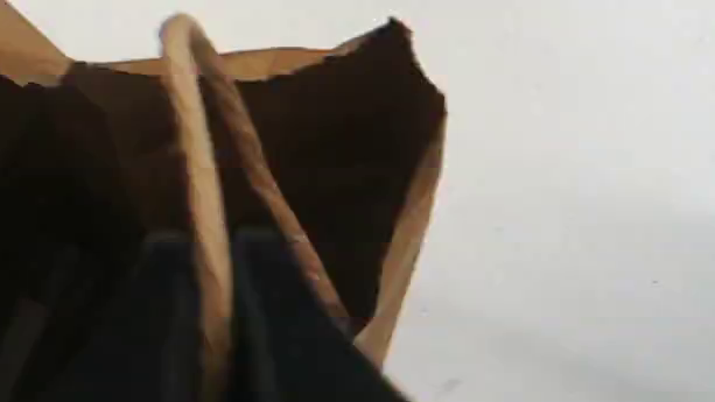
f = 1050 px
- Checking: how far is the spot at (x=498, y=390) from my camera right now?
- ~49.9 cm.
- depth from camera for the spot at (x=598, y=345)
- ~51.5 cm.
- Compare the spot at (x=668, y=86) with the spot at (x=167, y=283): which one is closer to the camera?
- The spot at (x=167, y=283).
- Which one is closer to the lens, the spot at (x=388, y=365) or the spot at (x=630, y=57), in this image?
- The spot at (x=388, y=365).
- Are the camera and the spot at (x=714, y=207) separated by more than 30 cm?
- Yes.
